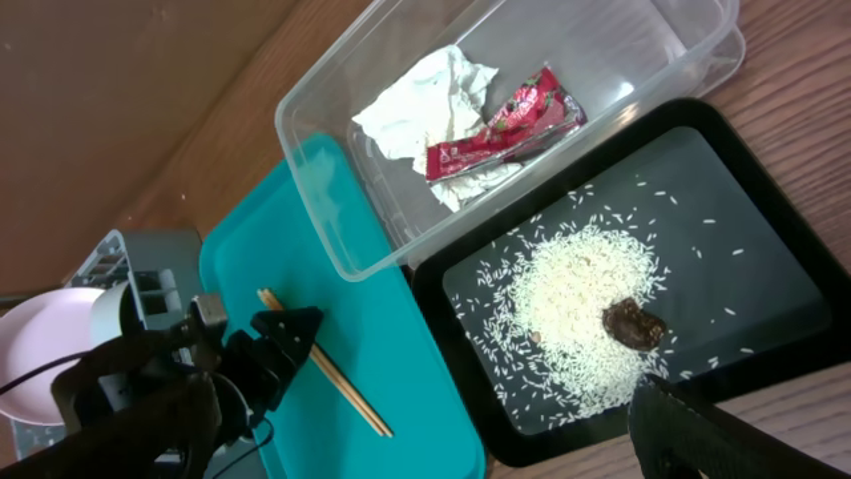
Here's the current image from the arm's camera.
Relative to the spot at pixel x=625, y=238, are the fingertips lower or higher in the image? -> Lower.
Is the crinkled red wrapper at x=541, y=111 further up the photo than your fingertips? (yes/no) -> Yes.
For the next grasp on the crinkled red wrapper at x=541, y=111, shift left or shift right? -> right
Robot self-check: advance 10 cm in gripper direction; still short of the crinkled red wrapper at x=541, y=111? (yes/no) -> Yes.
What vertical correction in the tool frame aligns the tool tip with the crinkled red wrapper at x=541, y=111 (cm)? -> up 1.9
